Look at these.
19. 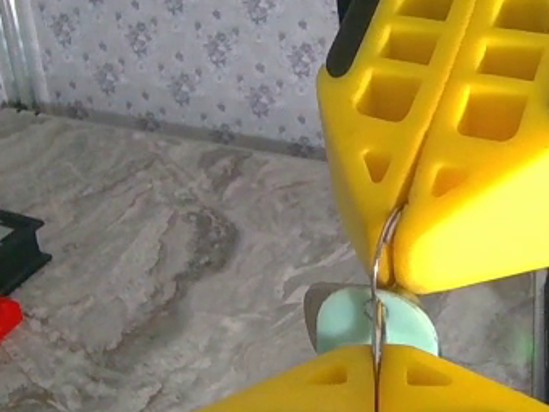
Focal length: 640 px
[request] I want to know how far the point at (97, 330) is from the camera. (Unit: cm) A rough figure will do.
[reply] Roughly 55 centimeters
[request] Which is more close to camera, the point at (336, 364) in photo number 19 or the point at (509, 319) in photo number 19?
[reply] The point at (336, 364) in photo number 19
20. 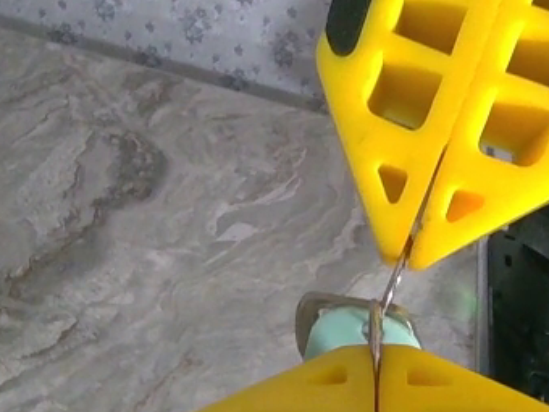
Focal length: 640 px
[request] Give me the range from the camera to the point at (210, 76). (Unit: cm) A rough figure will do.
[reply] Roughly 82 centimeters
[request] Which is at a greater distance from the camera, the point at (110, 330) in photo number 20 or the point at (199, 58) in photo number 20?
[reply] The point at (199, 58) in photo number 20
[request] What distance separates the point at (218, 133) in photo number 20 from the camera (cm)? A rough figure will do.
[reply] Roughly 65 centimeters
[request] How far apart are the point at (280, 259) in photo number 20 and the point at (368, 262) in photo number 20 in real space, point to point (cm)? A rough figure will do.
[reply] Roughly 7 centimeters
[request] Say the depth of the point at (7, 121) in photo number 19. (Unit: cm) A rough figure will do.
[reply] Roughly 88 centimeters
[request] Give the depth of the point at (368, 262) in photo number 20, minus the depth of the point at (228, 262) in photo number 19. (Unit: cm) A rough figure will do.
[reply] -9 centimeters
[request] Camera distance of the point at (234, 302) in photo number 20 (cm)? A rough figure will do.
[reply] Roughly 47 centimeters
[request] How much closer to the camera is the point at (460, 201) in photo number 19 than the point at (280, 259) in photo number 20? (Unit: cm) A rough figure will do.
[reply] 42 centimeters
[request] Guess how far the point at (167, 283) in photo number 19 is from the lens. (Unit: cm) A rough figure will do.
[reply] Roughly 60 centimeters
